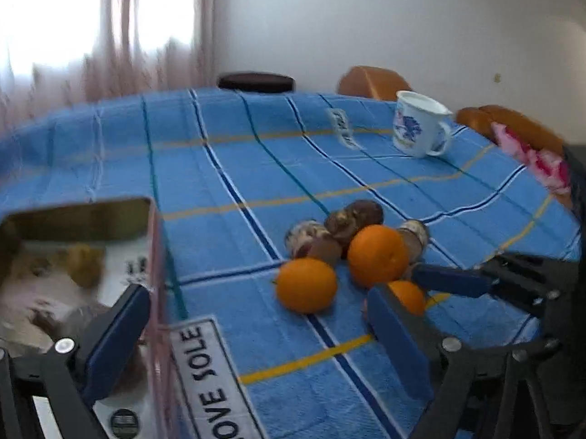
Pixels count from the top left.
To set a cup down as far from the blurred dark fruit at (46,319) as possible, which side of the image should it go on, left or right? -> Right
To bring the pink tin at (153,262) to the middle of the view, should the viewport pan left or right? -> Left
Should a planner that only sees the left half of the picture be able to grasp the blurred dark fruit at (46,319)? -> Yes
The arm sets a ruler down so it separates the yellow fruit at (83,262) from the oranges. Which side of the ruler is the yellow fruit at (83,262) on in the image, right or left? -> Left
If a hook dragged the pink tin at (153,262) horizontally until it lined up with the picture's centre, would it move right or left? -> Right
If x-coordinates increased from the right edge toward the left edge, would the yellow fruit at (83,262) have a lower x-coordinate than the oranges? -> No
